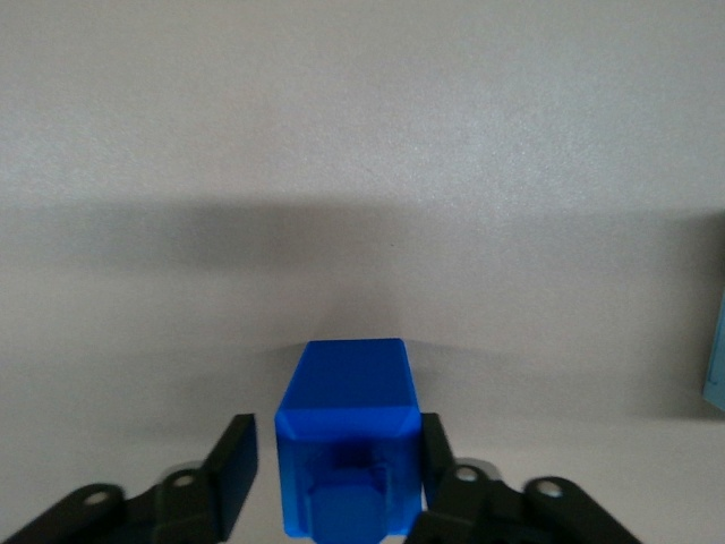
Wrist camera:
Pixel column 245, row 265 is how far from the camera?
About 8in.

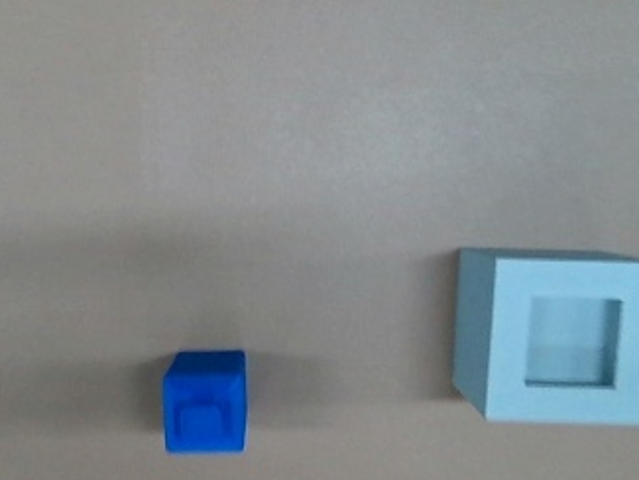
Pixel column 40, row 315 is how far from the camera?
About 19in.

